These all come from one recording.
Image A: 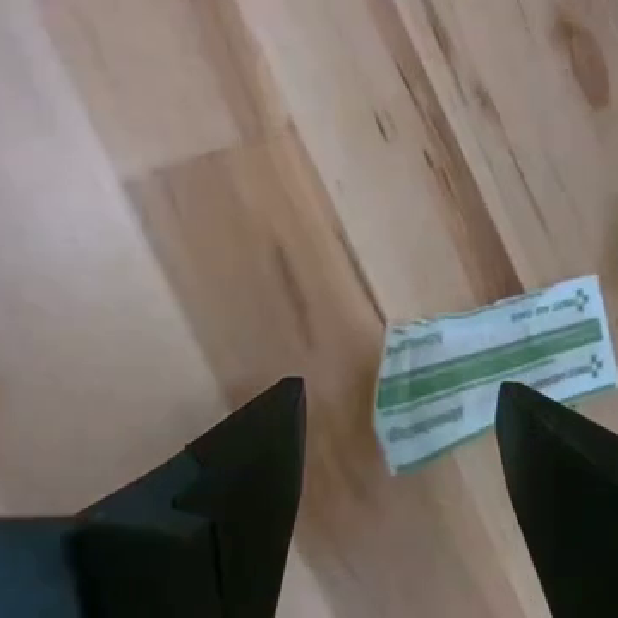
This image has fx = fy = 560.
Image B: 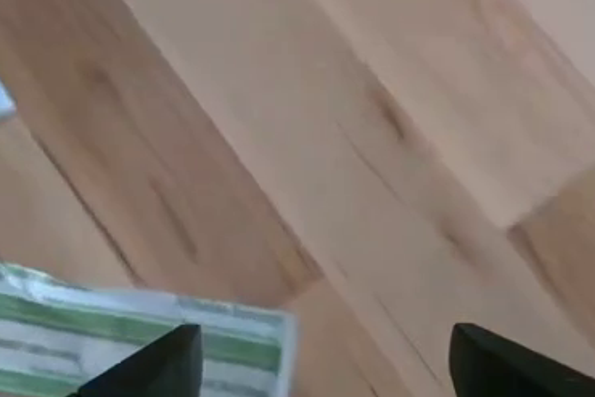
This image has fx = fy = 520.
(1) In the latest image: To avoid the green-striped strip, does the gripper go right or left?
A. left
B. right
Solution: B
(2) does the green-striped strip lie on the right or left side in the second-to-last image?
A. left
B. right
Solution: B
